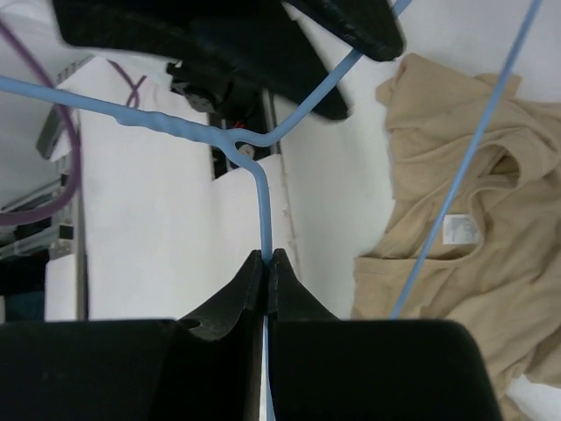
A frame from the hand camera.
The spot at 245,91 appears at a camera distance of 50 centimeters.
The camera sees the spot at 371,70 at a depth of 45 centimeters.
The spot at 348,274 appears at a camera distance of 42 centimeters.
The camera depth at the spot at 339,288 is 42 centimeters.
